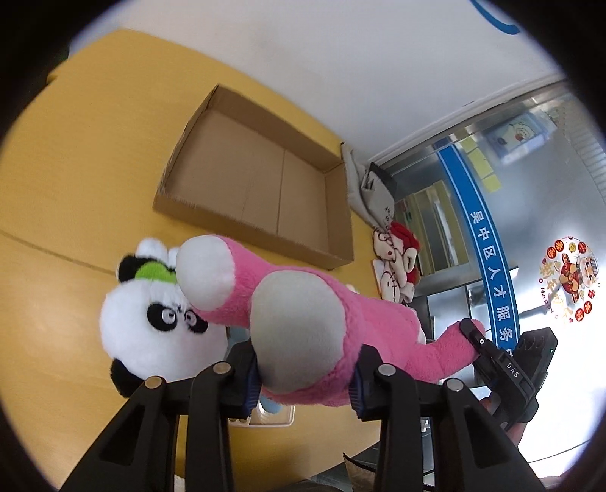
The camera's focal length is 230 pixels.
<question>Is the surface at column 356, row 262 out past 150 centimetres from the camera? (Y/N)</question>
<answer>N</answer>
<question>How far apart are the large pink plush bear at column 352, row 314 and the surface at column 457, row 163 in real space, point to point? Tell me briefly.</question>
<answer>I get 97.2 centimetres.</answer>
<question>What's the straight distance from the surface at column 471, row 218 over to the surface at column 136, row 120? Tell me briefly.</question>
<answer>About 103.4 centimetres.</answer>
